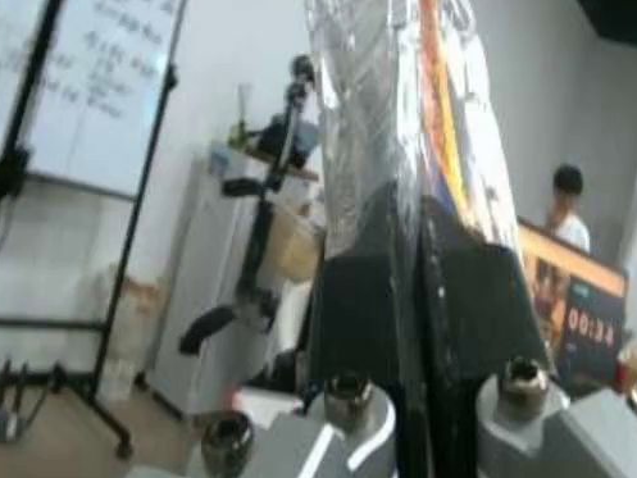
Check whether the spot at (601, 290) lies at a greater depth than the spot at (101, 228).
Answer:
no
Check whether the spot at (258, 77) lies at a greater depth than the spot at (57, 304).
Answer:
yes
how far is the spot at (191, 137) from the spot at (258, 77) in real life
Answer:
approximately 0.40 meters
